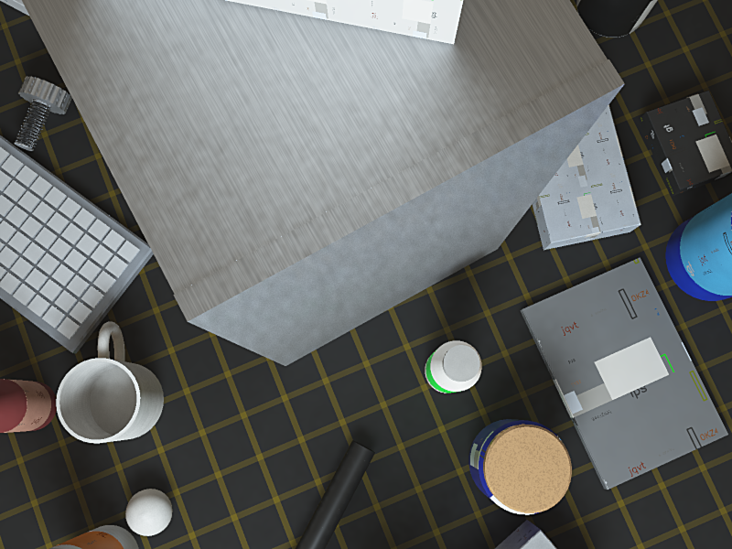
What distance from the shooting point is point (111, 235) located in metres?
0.824

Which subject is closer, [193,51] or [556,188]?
[193,51]

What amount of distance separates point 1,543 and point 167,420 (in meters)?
0.196

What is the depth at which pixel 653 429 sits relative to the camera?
0.793 metres

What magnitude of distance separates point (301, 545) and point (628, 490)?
319 millimetres

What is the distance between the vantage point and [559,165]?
539mm

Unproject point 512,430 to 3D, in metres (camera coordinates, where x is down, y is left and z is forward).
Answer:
(0.134, -0.126, 0.706)

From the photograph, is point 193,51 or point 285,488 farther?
point 285,488

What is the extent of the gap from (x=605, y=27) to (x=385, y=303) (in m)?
0.373

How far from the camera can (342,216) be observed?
0.399m

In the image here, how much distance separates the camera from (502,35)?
41.3 cm

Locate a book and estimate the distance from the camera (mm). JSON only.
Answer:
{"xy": [623, 373], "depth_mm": 802}

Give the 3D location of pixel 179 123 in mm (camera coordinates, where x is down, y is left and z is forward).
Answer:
(-75, 93, 408)

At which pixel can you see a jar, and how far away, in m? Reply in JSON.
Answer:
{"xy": [521, 466], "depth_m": 0.701}

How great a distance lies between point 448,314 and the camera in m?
0.825

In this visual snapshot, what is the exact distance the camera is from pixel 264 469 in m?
0.802

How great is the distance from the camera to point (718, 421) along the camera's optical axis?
31.24 inches

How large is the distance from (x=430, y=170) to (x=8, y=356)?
589 millimetres

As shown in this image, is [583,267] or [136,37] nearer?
[136,37]
